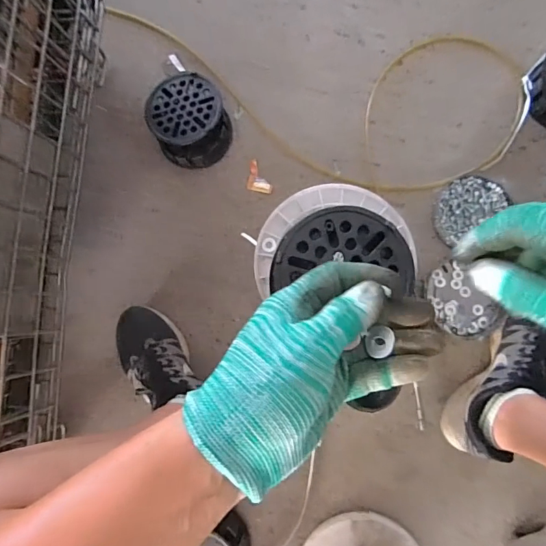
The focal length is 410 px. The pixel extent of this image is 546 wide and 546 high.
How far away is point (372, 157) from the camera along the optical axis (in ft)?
2.302

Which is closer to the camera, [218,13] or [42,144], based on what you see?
[42,144]

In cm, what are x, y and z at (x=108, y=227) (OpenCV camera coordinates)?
(-28.3, -7.9, 71.0)

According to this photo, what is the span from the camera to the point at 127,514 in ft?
0.649

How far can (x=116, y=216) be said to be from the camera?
71.2 centimetres

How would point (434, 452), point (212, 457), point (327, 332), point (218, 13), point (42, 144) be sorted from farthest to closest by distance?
point (218, 13)
point (434, 452)
point (42, 144)
point (327, 332)
point (212, 457)

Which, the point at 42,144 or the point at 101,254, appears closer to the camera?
the point at 42,144

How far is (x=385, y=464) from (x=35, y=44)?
0.789 metres

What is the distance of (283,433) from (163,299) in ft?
1.843

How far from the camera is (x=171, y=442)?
209 millimetres

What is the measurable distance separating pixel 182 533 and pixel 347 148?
0.636 meters

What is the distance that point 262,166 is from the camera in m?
0.731

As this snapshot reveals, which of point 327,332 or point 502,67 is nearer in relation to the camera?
point 327,332

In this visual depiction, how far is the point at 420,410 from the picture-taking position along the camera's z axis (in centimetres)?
66.5

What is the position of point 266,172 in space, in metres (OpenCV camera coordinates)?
(-0.011, -0.182, 0.731)

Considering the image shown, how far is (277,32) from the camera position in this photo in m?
0.737

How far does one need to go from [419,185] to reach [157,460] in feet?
2.082

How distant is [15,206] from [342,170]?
1.622ft

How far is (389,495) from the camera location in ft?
2.210

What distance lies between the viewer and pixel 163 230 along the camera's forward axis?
28.76 inches

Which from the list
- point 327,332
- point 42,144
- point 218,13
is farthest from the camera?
point 218,13

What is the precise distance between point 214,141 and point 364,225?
0.393m

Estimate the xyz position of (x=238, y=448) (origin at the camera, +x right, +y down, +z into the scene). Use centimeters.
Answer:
(-1.7, 8.7, 20.6)
